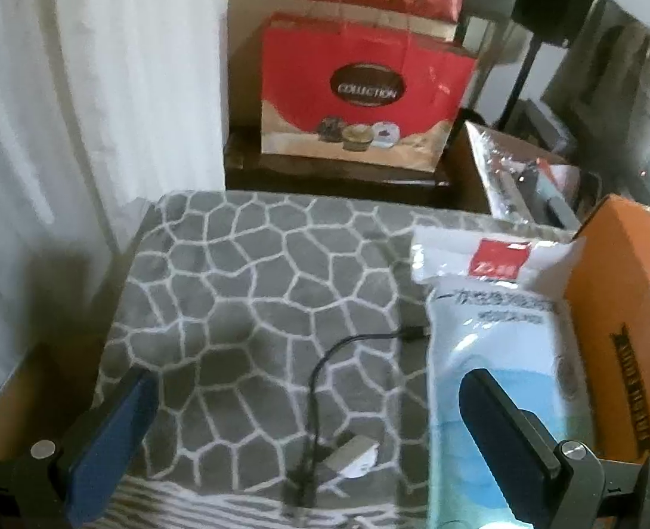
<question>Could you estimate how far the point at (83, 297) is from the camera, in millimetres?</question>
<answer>~352mm</answer>
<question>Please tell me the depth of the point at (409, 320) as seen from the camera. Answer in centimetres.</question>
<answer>~25.0cm</answer>
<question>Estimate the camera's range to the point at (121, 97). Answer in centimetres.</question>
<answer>~22.7cm</answer>
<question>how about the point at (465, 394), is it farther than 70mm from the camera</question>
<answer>yes</answer>
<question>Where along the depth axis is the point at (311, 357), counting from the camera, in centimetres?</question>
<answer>~22.6cm</answer>
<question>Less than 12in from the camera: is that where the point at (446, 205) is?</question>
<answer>no</answer>
